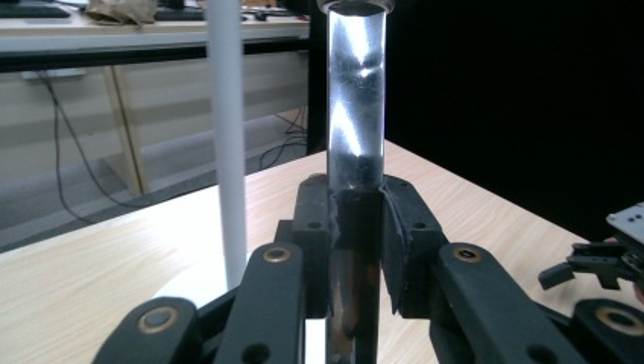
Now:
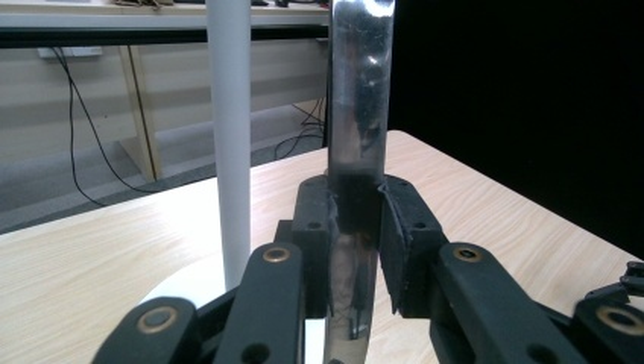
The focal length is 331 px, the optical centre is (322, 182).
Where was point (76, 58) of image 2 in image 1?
[60, 78]
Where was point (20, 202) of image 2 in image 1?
[5, 223]
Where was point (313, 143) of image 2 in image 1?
[297, 151]
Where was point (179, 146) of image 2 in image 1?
[165, 160]
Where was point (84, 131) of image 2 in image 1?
[68, 149]
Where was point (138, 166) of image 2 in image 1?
[125, 181]
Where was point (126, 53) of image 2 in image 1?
[110, 72]
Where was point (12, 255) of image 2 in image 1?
[23, 268]
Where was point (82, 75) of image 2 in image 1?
[66, 94]
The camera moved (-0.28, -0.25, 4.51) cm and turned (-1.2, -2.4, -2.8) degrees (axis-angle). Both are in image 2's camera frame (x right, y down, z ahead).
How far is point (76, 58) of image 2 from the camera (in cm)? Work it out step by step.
In image 1: (60, 78)
Lens distortion: small
With the camera's turn undone = (60, 78) rotated by (1.2, 2.4, 2.8) degrees = (85, 62)
Disparity in x = 85 - 76 = 9 px, too small to triangulate
Estimated depth ≈ 110.9 cm
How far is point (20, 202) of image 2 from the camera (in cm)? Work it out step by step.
In image 1: (5, 223)
Lens distortion: small
With the camera's turn undone = (5, 223) rotated by (1.2, 2.4, 2.8) degrees = (30, 200)
Disparity in x = 30 - 20 = 10 px
Pixels from centre = 30 - 322 = -292 px
Depth = (focal length * move right - pixels from centre * move ahead) / disparity = (331 * (-0.28) - (-292) * 4.51) / 10 = (-92.68 - (-1316.92)) / 10 = 1224.24 / 10 = 122.4 cm
